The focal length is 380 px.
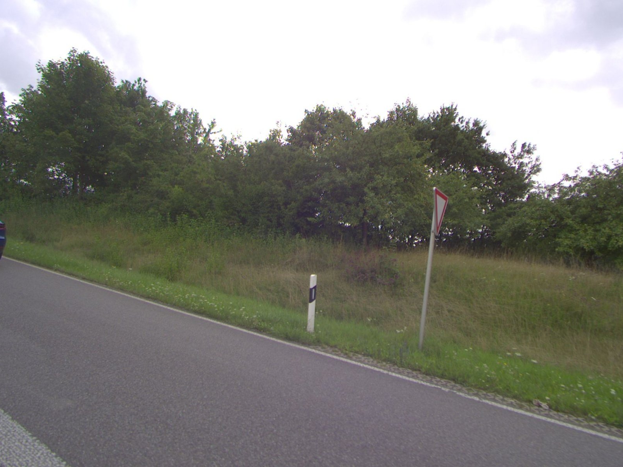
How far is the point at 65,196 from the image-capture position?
2594 cm

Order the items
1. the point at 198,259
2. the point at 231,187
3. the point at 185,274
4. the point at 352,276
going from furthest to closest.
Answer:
the point at 231,187 → the point at 198,259 → the point at 185,274 → the point at 352,276

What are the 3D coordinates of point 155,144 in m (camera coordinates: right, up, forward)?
(-9.19, 5.05, 23.26)

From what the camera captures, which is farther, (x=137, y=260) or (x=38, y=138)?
(x=38, y=138)

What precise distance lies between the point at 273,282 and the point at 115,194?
1572cm

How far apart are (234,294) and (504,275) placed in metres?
8.53

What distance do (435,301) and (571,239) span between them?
34.0 ft

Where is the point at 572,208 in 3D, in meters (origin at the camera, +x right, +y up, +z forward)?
(12.83, 1.17, 18.36)

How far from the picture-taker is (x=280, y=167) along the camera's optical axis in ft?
55.5

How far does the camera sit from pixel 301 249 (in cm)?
1354

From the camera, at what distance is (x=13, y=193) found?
26323mm

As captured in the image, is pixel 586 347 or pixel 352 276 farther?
pixel 352 276

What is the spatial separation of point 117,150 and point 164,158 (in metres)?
2.40

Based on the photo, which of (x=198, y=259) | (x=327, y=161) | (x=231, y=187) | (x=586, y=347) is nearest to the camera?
(x=586, y=347)

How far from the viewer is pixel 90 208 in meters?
21.9

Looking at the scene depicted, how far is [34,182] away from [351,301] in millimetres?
25835

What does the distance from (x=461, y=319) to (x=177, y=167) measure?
1854 centimetres

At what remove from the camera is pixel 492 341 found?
320 inches

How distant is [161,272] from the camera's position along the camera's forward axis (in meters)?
13.0

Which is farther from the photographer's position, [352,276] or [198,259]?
[198,259]

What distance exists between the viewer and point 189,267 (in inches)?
542

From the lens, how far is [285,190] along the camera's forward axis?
16316mm

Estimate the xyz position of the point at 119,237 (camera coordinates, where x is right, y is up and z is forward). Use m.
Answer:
(-8.89, -0.19, 18.26)
